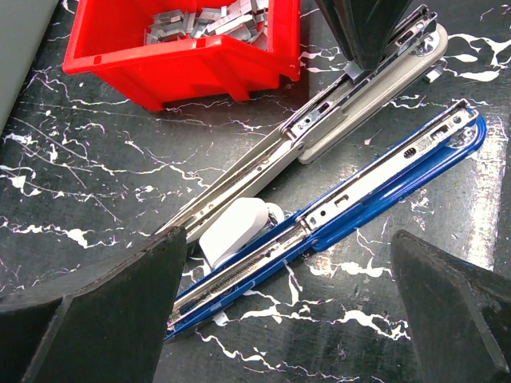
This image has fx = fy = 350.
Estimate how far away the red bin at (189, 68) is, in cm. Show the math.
True size: about 18.5 cm
Edge pixels: (65, 55), (299, 55)
Apparent size = 299 - 65 = 234 px
Distance from the camera = focal length * true size / apparent size = 350 * 18.5 / 234 = 27.7 cm
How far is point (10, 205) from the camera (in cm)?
35.5
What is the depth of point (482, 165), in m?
0.243
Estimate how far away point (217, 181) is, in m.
0.271
